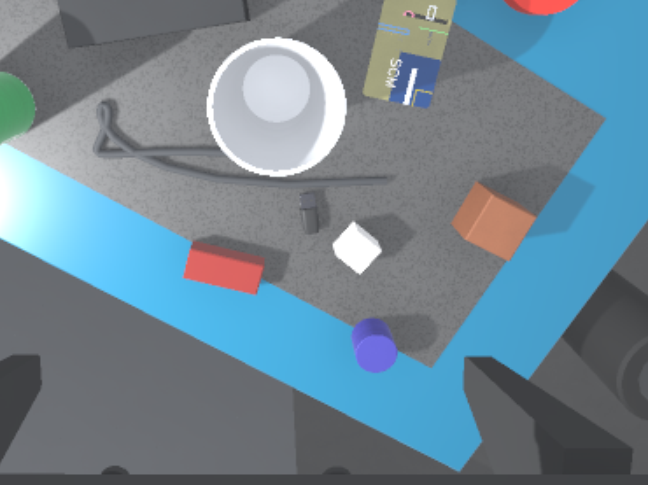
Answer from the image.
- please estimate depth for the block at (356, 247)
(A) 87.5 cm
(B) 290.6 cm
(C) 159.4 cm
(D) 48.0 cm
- D
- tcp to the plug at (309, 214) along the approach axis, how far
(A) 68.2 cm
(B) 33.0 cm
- B
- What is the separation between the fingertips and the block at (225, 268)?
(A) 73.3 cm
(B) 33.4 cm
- B
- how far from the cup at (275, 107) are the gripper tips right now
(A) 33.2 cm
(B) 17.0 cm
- A
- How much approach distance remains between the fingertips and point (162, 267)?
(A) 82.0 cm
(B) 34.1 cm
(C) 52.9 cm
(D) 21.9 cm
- B
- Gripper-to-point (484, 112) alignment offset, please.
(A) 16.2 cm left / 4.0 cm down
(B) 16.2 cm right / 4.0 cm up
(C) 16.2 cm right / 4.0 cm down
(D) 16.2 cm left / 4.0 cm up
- B
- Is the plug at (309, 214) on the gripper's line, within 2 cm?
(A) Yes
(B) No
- B
